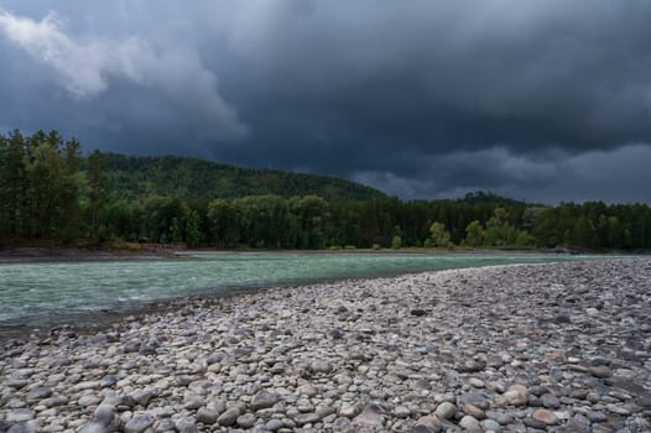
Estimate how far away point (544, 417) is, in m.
4.184
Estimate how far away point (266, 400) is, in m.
4.613
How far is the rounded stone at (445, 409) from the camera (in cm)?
430.1
